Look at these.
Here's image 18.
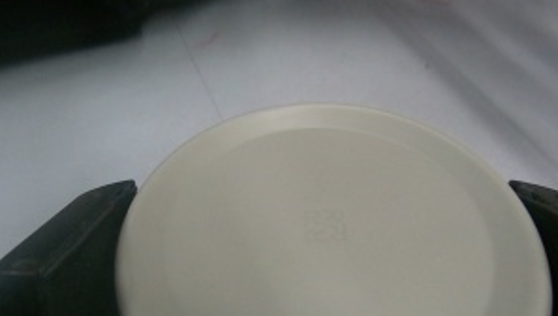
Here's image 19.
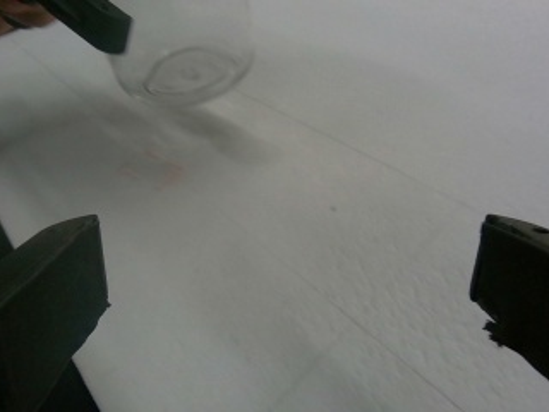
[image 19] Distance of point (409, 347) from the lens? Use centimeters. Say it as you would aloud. Seventeen centimetres.
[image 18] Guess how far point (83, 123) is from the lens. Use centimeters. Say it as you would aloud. Fifteen centimetres.
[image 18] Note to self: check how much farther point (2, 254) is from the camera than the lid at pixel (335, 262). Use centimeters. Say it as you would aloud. Five centimetres.
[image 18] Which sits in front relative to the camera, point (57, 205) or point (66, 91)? Point (57, 205).
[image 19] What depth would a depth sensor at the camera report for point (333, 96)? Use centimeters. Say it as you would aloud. Thirty centimetres.
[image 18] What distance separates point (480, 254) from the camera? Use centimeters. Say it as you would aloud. Seven centimetres.
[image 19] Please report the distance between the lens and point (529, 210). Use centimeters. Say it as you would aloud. Twenty-two centimetres.
